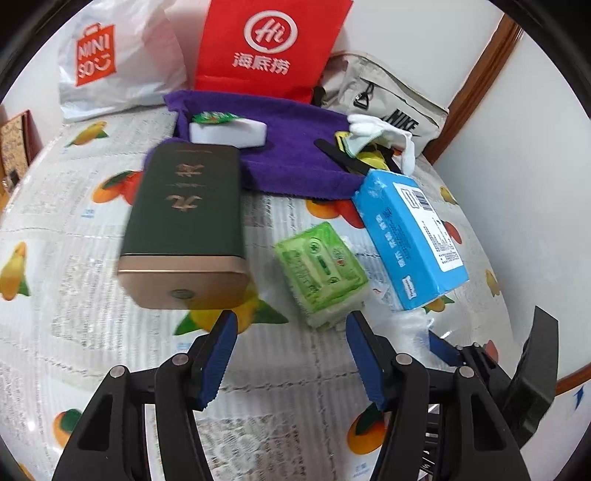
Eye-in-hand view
Measured from the camera, the point at (226,431) is 11.6 centimeters away.
In this image, the point at (478,305) is behind the point at (160,304) by roughly 14.1 centimeters.
The distance separating the point at (152,124) and the point at (139,220) is roughly 25.5 centimeters.
Of the point at (152,124) and the point at (267,375), the one in front from the camera's view is the point at (267,375).
Of the two, the point at (154,340) and the point at (139,220), the farther is the point at (154,340).
distance from the point at (226,431) to the point at (478,305) is roughly 39.4 centimeters
The 3D distance between the point at (160,304) and the point at (154,340) comes to 2.8 centimeters.
